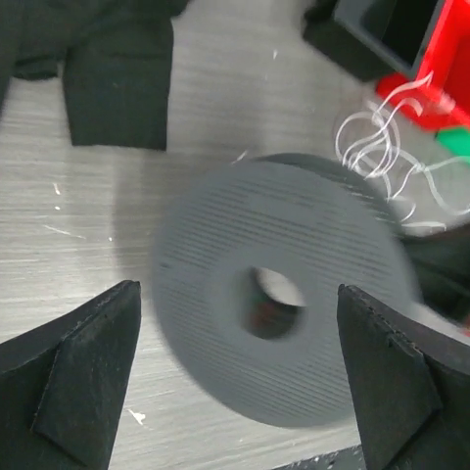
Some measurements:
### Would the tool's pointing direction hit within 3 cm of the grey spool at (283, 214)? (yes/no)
No.

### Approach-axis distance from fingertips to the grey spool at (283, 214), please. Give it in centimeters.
Roughly 9.3 cm ahead of the tips.

